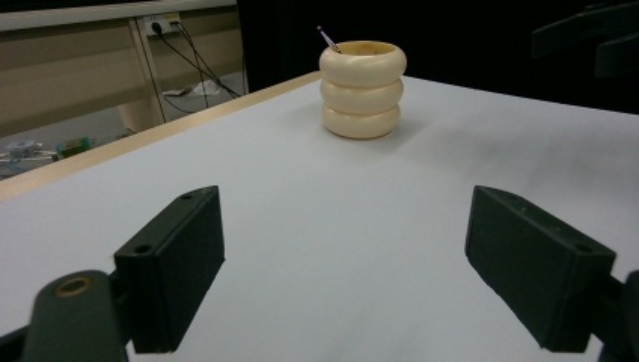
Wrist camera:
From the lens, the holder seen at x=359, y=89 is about 37.1 centimetres away.
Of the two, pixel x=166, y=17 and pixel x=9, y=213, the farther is pixel x=166, y=17.
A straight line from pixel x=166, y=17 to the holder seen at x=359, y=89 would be 144.8 centimetres long.
